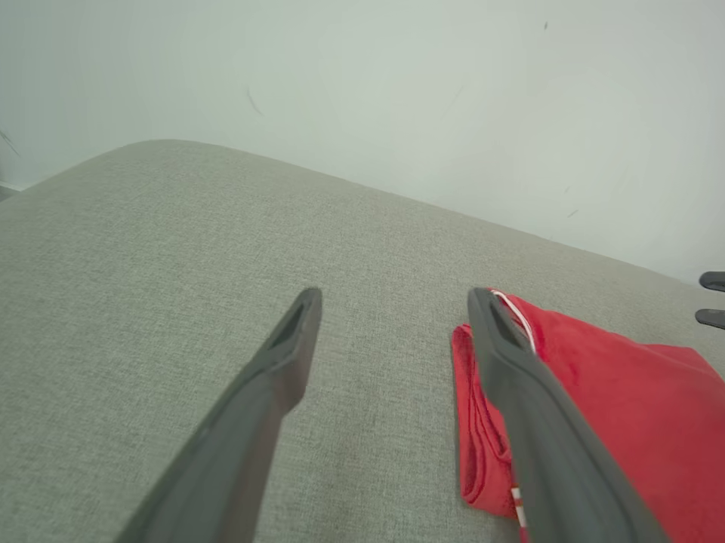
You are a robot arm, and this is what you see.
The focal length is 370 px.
Between the spot at pixel [339, 204] and the spot at pixel [339, 516], what's the distance in mm? Use a full sentence.

The spot at pixel [339, 516] lies at a distance from the spot at pixel [339, 204] of about 284 millimetres.

Now find how far the spot at pixel [674, 238] is from the spot at pixel [4, 43]. I need it in mm. Use a full sentence.

Going straight from the spot at pixel [4, 43] to the spot at pixel [674, 238] covers 1178 millimetres.

Which is farther from the spot the photo was taken from, the spot at pixel [132, 403] or the spot at pixel [339, 204]? Use a full sentence.

Between the spot at pixel [132, 403] and the spot at pixel [339, 204], the greater distance from the camera belongs to the spot at pixel [339, 204].

From this vantage point, how far off is the spot at pixel [674, 238] in mm? Use a full sentence.

The distance from the camera to the spot at pixel [674, 238] is 609 millimetres.

Not the pixel distance, the real one: how far is the spot at pixel [132, 403] from the spot at pixel [383, 470] in mm? Use a full sentence.

The estimated distance from the spot at pixel [383, 470] to the spot at pixel [132, 403] is 127 millimetres.

